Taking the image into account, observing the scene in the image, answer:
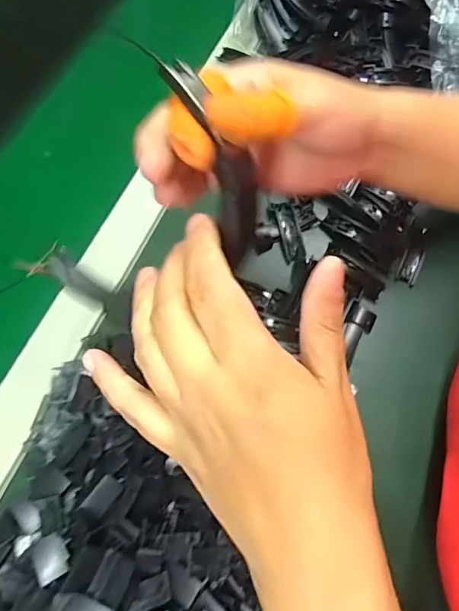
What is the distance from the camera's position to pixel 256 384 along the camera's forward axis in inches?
7.26

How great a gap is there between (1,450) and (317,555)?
0.27 meters

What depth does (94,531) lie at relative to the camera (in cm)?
31.8

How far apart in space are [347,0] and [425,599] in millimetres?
537

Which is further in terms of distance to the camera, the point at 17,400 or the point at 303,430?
the point at 17,400

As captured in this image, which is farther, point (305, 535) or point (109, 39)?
point (109, 39)

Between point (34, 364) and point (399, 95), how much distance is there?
0.33 m

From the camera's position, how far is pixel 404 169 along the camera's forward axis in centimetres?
27.5

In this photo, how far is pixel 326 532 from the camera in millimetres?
178

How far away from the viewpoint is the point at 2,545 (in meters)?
0.34

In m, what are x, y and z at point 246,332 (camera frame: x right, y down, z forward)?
(0.009, 0.010, 0.189)

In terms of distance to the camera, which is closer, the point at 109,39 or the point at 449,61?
the point at 449,61

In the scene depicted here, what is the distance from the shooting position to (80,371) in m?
0.37

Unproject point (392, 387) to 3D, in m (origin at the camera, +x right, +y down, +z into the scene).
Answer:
(0.144, 0.071, 0.392)

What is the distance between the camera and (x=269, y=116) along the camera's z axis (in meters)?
0.20

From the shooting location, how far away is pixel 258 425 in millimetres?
183

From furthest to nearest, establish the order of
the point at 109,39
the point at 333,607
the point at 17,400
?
1. the point at 109,39
2. the point at 17,400
3. the point at 333,607

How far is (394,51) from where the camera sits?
0.42 m

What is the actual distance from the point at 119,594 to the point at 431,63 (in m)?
0.49

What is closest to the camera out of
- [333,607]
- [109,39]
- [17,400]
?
[333,607]

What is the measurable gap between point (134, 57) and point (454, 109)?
0.43 m

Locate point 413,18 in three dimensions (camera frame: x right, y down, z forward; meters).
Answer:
(0.185, -0.289, 0.405)

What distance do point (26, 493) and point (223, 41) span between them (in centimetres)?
44.6
